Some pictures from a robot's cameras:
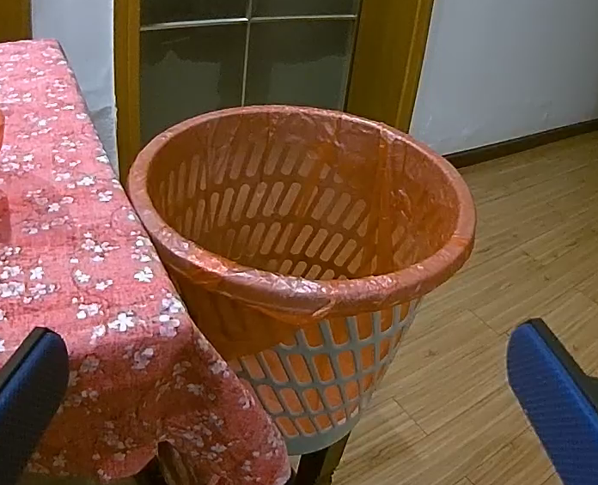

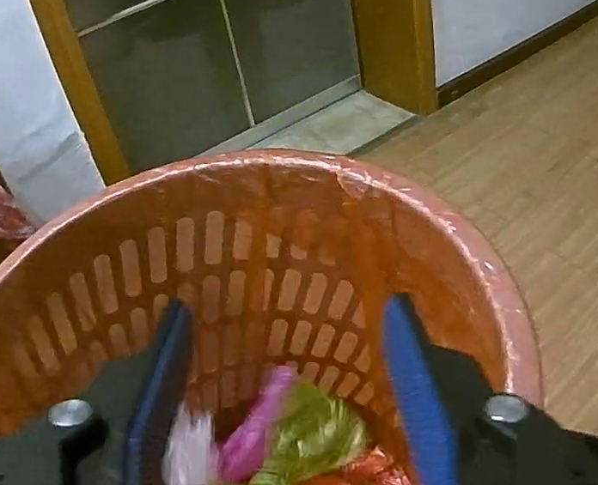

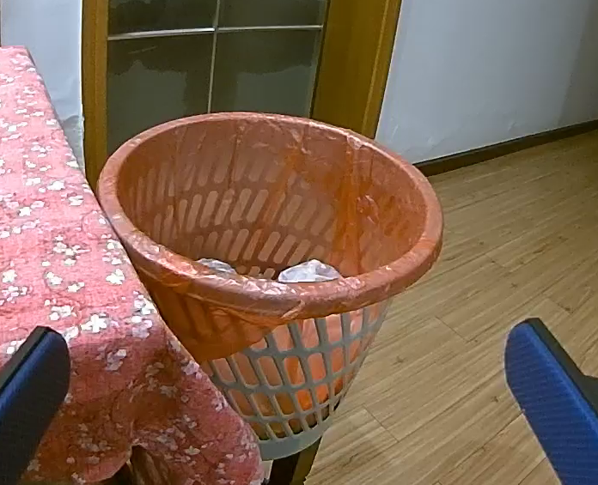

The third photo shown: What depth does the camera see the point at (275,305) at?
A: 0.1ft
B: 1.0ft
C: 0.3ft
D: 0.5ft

B

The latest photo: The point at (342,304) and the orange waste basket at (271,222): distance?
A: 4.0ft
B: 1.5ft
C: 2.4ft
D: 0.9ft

D

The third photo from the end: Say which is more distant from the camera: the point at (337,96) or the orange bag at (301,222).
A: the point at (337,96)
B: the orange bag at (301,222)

A

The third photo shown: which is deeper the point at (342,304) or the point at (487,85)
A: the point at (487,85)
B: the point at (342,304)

A

